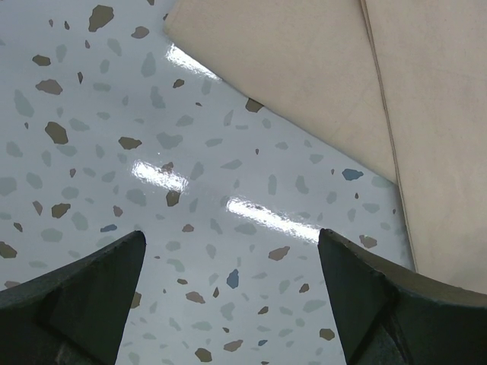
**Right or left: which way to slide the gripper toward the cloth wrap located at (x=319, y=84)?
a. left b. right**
b

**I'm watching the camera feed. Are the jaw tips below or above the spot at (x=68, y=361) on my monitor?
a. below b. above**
b

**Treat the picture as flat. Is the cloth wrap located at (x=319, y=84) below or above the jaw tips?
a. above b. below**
a

